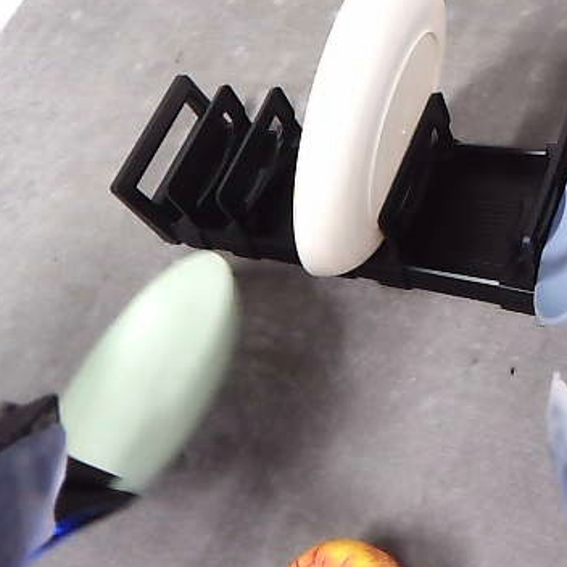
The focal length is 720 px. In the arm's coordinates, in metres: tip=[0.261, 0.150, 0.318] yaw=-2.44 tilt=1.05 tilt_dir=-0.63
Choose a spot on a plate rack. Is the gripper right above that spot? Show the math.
Plate rack: pixel (461, 237)
Going straight down, the gripper lands: below the image
Gap right in the image ≈ -0.003 m
Gap up in the image ≈ 0.259 m
Image right, in the arm's axes = (cos(yaw), sin(yaw)) = (cos(-2.44), sin(-2.44)) = (-0.764, -0.645)
Image up, in the arm's axes = (-sin(yaw), cos(yaw)) = (0.645, -0.764)
Move = gap right × image right + gap up × image up = -0.003 × (-0.764, -0.645) + 0.259 × (0.645, -0.764) = (0.169, -0.196) m
Target = tip + move = (0.261, 0.150) + (0.169, -0.196) = (0.430, -0.046) m
Distance to move = √(0.169² + (-0.196)²) = 0.259 m
Lined up (within 0.02 m)? 0.259 ≥ 0.02, so no
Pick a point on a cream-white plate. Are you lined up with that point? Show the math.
Cream-white plate: pixel (368, 108)
Going straight down, the gripper lands: below the image
Gap right in the image ≈ -0.020 m
Gap up in the image ≈ 0.226 m
Image right, in the arm's axes = (cos(yaw), sin(yaw)) = (cos(-2.44), sin(-2.44)) = (-0.764, -0.645)
Image up, in the arm's axes = (-sin(yaw), cos(yaw)) = (0.645, -0.764)
Move = gap right × image right + gap up × image up = -0.020 × (-0.764, -0.645) + 0.226 × (0.645, -0.764) = (0.161, -0.160) m
Target = tip + move = (0.261, 0.150) + (0.161, -0.160) = (0.422, -0.010) m
Distance to move = √(0.161² + (-0.160)²) = 0.227 m
Lined up (within 0.02 m)? 0.227 ≥ 0.02, so no
